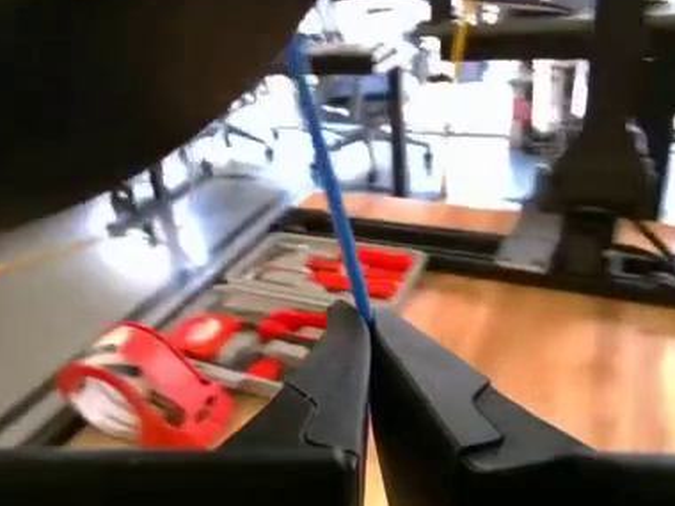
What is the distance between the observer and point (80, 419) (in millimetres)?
477

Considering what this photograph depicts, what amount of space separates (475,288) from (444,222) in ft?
0.372

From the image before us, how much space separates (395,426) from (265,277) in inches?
20.99

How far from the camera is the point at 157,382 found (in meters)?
0.435

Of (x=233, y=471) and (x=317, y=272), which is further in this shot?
(x=317, y=272)

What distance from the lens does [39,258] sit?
8.502ft

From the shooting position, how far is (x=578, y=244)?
23.19 inches

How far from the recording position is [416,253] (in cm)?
63.8

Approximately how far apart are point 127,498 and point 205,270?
608 millimetres

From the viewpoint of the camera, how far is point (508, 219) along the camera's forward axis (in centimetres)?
67.1

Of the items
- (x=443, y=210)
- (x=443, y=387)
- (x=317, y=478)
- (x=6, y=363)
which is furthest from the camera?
(x=6, y=363)

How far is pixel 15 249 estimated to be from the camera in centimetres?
271.9

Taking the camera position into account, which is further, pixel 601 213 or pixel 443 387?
pixel 601 213

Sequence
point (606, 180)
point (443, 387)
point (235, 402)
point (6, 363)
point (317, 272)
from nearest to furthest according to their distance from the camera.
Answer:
point (443, 387)
point (235, 402)
point (606, 180)
point (317, 272)
point (6, 363)

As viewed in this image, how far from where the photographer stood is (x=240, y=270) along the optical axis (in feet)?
2.047

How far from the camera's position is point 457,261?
61.7 centimetres

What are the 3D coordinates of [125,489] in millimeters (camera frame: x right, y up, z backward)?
(-13, -14, -34)

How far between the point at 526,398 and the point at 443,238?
0.776ft

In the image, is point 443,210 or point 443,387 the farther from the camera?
point 443,210

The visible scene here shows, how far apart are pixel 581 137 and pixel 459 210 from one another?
0.651 ft

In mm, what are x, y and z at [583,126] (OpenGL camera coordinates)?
(219, 113, -522)

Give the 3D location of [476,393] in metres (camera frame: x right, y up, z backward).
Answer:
(0.017, -0.017, -0.072)

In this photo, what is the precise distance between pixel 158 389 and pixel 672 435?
14.69 inches
